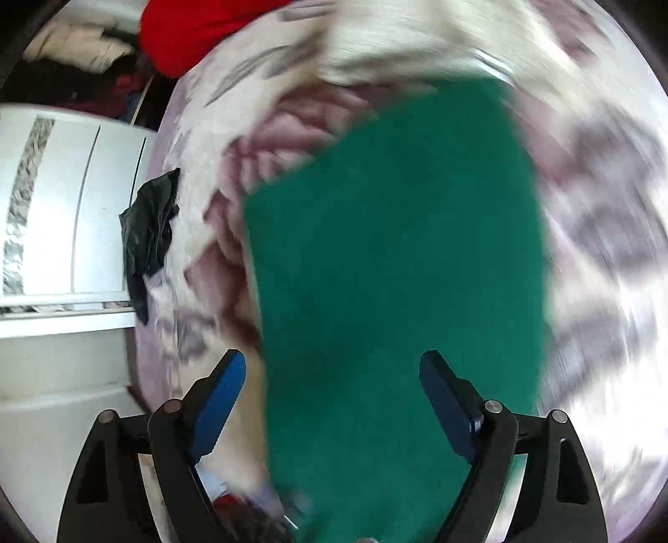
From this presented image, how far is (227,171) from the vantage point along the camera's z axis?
0.34 m

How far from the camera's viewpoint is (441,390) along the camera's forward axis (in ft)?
0.28

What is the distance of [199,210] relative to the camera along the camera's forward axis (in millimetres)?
373

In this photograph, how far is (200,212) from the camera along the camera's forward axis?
1.218ft

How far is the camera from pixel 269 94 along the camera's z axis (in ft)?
1.03

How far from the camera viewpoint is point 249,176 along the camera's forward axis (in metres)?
0.31

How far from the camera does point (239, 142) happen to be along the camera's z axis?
13.06 inches

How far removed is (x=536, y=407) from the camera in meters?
0.15

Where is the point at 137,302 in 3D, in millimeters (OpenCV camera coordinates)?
(-485, 58, 513)

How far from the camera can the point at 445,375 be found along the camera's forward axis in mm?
88
